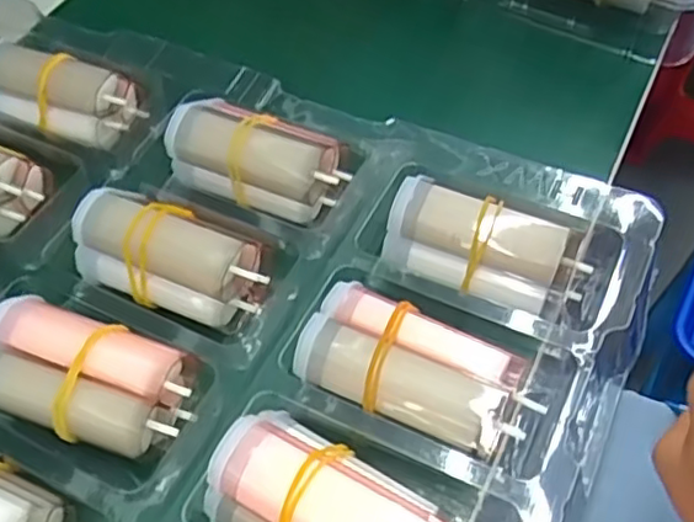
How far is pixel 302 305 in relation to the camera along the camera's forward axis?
26.7cm

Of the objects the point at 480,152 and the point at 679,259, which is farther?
the point at 679,259

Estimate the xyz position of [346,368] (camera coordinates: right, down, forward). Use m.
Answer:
(0.000, 0.033, 0.219)

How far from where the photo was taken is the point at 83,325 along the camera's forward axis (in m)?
0.232

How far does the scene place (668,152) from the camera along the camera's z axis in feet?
3.518

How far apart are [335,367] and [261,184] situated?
0.271 ft

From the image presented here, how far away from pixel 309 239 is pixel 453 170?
62 millimetres

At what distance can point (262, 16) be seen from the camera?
457 millimetres

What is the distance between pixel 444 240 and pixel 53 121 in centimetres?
17.3

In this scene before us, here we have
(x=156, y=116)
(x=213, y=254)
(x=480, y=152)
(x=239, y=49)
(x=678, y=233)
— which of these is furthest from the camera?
(x=678, y=233)

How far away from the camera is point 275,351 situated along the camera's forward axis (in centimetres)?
25.7

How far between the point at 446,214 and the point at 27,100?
0.615 ft

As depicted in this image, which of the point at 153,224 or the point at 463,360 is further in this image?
the point at 153,224

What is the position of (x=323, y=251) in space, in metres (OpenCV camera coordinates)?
(-0.009, -0.004, 0.280)

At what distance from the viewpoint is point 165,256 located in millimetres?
243

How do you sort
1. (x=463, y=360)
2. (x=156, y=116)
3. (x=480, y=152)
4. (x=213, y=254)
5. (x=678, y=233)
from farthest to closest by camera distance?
(x=678, y=233) > (x=156, y=116) > (x=480, y=152) > (x=213, y=254) > (x=463, y=360)

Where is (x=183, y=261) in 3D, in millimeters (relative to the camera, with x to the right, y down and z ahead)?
(-55, 0, 241)

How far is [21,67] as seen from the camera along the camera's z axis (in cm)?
30.5

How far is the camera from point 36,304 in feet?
0.767

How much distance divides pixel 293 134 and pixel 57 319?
0.108 meters

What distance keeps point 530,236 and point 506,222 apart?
0.036 feet

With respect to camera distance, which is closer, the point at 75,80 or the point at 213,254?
the point at 213,254

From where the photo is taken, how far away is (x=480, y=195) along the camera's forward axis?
26.3 cm
